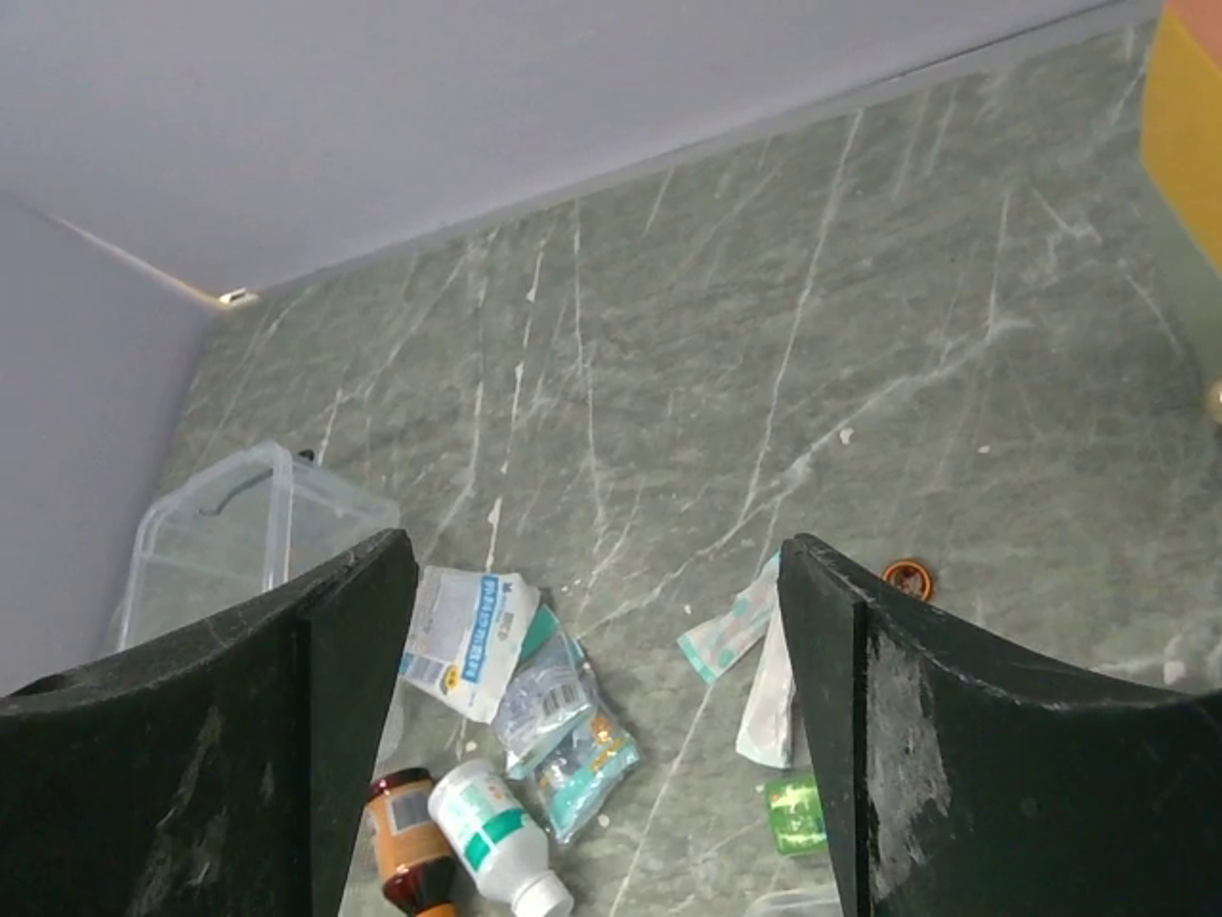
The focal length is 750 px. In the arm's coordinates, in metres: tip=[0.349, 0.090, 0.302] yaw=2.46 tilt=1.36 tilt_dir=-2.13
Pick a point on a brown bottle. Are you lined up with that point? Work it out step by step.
Brown bottle: at (417, 864)
Where the gripper would land, going straight down: (911, 703)
Gap right in the picture ≈ -0.285 m
Gap up in the picture ≈ -0.079 m
Picture right, in the arm's axes = (cos(yaw), sin(yaw)) = (cos(2.46), sin(2.46)) = (-0.777, 0.630)
Picture up, in the arm's axes = (-sin(yaw), cos(yaw)) = (-0.630, -0.777)
Move = gap right · picture right + gap up · picture up = -0.285 · (-0.777, 0.630) + (-0.079) · (-0.630, -0.777) = (0.271, -0.118) m
New position = tip + move = (0.349, 0.090) + (0.271, -0.118) = (0.620, -0.028) m
Length of the move = √(0.271² + (-0.118)²) = 0.296 m
Lined up (within 0.02 m)? 0.296 ≥ 0.02, so no
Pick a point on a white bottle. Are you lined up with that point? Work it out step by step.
White bottle: at (499, 841)
Where the gripper would land, going straight down: (911, 703)
Gap right in the picture ≈ -0.222 m
Gap up in the picture ≈ -0.066 m
Picture right, in the arm's axes = (cos(yaw), sin(yaw)) = (cos(2.46), sin(2.46)) = (-0.777, 0.630)
Picture up, in the arm's axes = (-sin(yaw), cos(yaw)) = (-0.630, -0.777)
Move = gap right · picture right + gap up · picture up = -0.222 · (-0.777, 0.630) + (-0.066) · (-0.630, -0.777) = (0.214, -0.089) m
New position = tip + move = (0.349, 0.090) + (0.214, -0.089) = (0.563, 0.001) m
Length of the move = √(0.214² + (-0.089)²) = 0.232 m
Lined up (within 0.02 m)? 0.232 ≥ 0.02, so no
